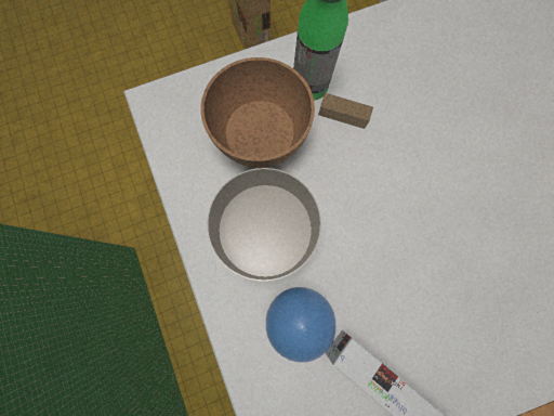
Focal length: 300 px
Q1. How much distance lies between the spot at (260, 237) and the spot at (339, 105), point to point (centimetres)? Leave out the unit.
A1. 17.3

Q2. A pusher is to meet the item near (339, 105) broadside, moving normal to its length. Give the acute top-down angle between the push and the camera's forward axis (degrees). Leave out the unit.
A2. 18

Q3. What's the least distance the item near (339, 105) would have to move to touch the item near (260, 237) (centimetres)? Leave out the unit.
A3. 9.8

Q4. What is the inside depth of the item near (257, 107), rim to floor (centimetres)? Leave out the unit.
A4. 5.3

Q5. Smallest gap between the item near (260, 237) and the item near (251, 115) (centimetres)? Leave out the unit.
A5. 0.5

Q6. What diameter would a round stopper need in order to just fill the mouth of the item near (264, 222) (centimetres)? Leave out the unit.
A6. 10.4

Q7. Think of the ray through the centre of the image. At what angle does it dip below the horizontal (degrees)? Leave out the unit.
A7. 78

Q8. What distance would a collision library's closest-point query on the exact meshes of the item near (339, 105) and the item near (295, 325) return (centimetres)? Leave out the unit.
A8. 19.4

